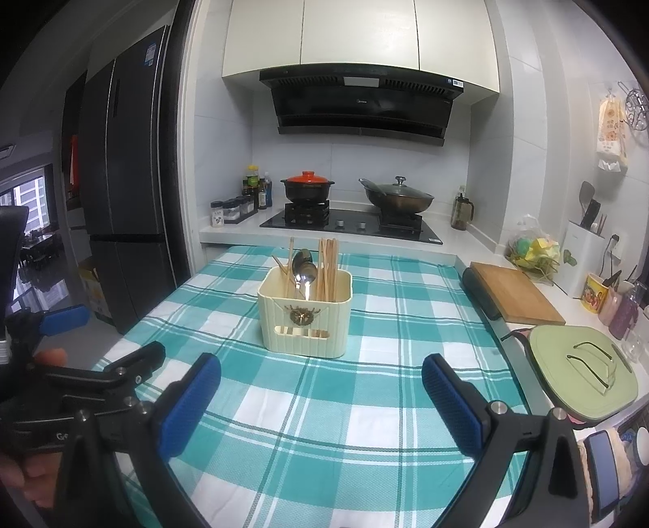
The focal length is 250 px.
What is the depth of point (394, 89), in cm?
85.6
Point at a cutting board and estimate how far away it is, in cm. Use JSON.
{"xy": [517, 297], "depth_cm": 49.2}
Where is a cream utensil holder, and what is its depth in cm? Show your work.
Position in the image: (300, 327)
Opposite edges: (259, 310), (350, 314)
Size in pixels = sqrt((350 - 259)**2 + (314 - 310)**2) = 91 px
True size ~ 15.4 cm
Distance from the camera = focal length * true size / size in pixels = 250 * 15.4 / 91 = 42.3 cm
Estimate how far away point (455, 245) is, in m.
0.897
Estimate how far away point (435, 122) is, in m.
0.935
